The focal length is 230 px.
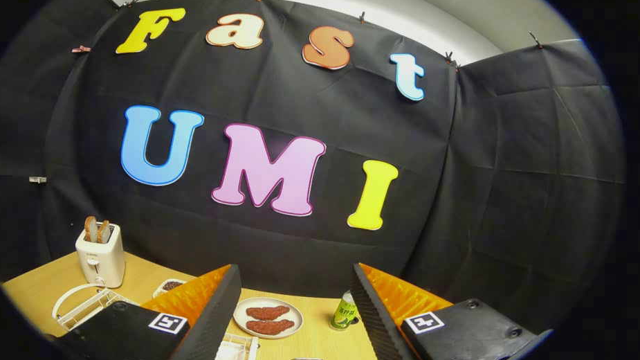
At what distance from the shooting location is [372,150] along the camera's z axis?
83.4 cm

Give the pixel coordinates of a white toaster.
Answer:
(99, 255)

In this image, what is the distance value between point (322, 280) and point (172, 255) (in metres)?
0.584

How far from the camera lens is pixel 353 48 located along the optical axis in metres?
0.795

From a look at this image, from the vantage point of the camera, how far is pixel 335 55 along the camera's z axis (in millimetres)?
784

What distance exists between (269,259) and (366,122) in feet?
2.234

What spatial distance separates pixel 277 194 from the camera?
2.472ft

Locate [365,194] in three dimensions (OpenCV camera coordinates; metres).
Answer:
(0.172, 0.061, 0.838)

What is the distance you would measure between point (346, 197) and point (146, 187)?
727 mm

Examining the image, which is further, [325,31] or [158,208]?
[325,31]

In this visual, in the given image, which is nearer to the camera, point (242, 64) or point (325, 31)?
point (242, 64)

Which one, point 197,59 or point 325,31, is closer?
point 197,59

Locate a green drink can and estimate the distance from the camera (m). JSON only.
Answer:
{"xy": [344, 310], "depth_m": 0.503}

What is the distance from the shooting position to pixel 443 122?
92.4 cm

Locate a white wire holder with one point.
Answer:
(84, 303)

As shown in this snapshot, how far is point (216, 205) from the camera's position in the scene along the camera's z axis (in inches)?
27.54

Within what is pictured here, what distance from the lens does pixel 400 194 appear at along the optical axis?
0.880 metres

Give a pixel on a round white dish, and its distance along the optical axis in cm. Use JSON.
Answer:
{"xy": [268, 317], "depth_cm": 50.6}

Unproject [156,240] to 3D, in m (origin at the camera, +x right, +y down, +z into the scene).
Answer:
(-0.591, 0.259, 0.642)

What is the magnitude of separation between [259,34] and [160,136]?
591 millimetres

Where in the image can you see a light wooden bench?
(335,349)

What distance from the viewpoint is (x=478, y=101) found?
824 mm

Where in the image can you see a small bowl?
[170, 284]
